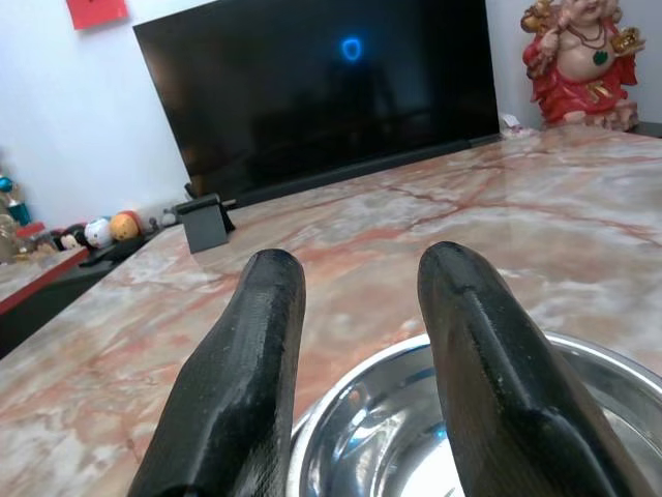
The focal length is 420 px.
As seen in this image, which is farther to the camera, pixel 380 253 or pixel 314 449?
pixel 380 253

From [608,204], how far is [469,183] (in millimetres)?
208

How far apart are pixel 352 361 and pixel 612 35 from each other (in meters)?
1.383

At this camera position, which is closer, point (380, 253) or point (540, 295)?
point (540, 295)

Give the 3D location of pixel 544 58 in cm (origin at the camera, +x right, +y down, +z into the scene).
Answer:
(60.8, -54.5, 120.5)

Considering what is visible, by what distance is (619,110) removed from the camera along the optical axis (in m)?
1.236

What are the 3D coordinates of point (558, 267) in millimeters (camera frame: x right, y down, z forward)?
(183, 16, 342)

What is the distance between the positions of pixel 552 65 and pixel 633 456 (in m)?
1.351

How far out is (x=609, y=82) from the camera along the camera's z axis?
1249 millimetres

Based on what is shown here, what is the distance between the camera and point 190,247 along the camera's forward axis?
2.191ft

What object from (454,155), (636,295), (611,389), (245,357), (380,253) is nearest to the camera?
(245,357)

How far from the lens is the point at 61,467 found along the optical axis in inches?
11.06

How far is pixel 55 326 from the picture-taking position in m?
0.535

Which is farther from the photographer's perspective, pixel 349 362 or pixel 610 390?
pixel 349 362

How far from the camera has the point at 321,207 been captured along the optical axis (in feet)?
2.337

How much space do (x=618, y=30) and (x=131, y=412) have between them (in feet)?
5.018

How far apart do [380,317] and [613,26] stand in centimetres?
137.1

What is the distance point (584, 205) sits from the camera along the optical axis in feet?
1.441

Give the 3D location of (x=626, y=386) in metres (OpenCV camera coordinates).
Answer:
(0.119, 0.056, 0.171)

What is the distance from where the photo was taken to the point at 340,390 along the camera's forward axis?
200 mm

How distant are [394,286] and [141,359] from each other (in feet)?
0.796

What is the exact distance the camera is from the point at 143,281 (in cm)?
60.7

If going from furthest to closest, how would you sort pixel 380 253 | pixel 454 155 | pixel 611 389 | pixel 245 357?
pixel 454 155
pixel 380 253
pixel 611 389
pixel 245 357
